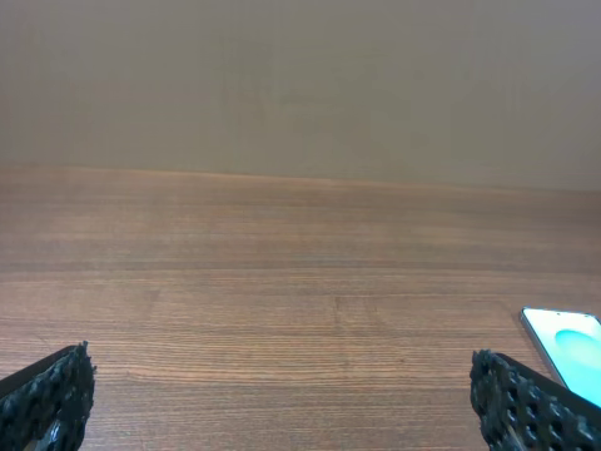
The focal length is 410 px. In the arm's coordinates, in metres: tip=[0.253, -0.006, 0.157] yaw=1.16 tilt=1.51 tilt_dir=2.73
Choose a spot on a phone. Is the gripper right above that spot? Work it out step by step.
Phone: at (592, 365)
Spot straight below the gripper: below the picture
Gap right in the picture ≈ 0.258 m
Gap up in the picture ≈ 0.162 m
Picture right, in the arm's axes = (cos(yaw), sin(yaw)) = (cos(1.16), sin(1.16)) = (0.399, 0.917)
Picture up, in the arm's axes = (-sin(yaw), cos(yaw)) = (-0.917, 0.399)
Move = gap right × picture right + gap up × picture up = 0.258 × (0.399, 0.917) + 0.162 × (-0.917, 0.399) = (-0.046, 0.301) m
Goal = tip + move = (0.253, -0.006) + (-0.046, 0.301) = (0.207, 0.295) m
Length of the move = √((-0.046)² + 0.301²) = 0.304 m
Lined up (within 0.02 m)? 0.304 ≥ 0.02, so no
